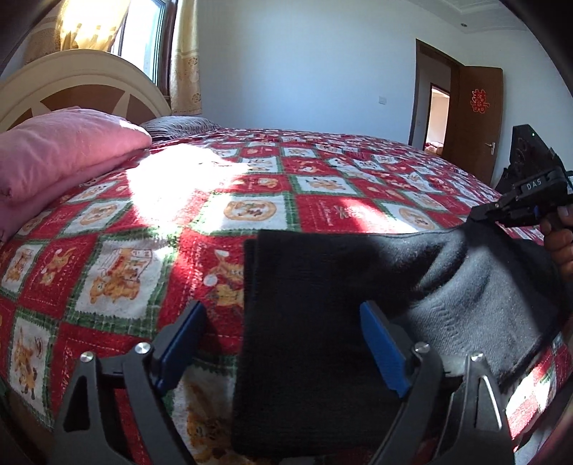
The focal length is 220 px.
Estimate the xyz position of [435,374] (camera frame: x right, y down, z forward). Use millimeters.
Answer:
(51, 43, 48)

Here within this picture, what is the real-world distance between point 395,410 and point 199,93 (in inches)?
77.78

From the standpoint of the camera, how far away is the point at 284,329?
0.099m

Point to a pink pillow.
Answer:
(61,150)

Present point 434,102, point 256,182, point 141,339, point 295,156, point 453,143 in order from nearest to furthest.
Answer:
1. point 141,339
2. point 256,182
3. point 295,156
4. point 453,143
5. point 434,102

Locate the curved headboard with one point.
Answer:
(72, 79)

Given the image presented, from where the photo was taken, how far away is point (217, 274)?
0.449 feet

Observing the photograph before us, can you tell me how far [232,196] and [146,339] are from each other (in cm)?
17.9

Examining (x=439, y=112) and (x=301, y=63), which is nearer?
(x=301, y=63)

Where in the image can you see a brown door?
(473, 118)

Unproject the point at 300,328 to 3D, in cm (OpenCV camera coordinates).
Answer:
(1.0, 4.1, 9.9)

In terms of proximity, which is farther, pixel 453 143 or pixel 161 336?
pixel 453 143

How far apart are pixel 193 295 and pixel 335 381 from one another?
0.093 meters

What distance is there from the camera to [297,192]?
257mm

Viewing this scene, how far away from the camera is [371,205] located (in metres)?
0.238

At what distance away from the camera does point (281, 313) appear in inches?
4.12

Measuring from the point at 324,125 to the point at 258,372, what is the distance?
7.965 ft

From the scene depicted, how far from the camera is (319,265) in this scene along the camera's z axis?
0.125 m

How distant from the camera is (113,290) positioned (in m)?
0.119

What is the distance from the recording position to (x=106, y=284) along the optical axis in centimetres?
12.3

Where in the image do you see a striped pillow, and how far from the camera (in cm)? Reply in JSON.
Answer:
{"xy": [179, 125], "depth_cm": 92.1}
